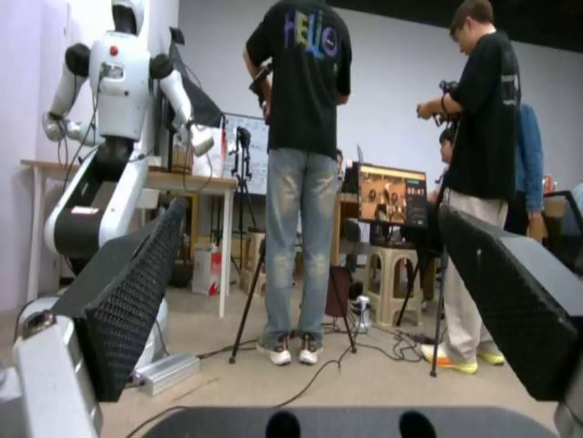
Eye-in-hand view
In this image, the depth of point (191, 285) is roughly 2.46 metres.
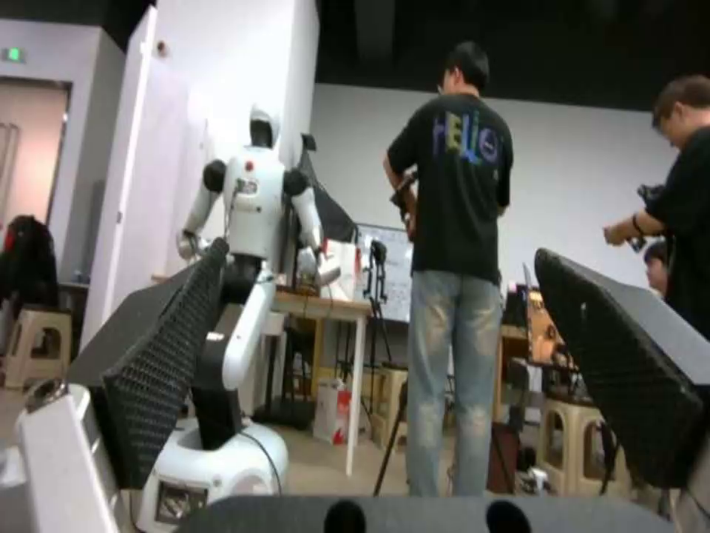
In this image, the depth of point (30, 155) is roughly 4.08 metres.
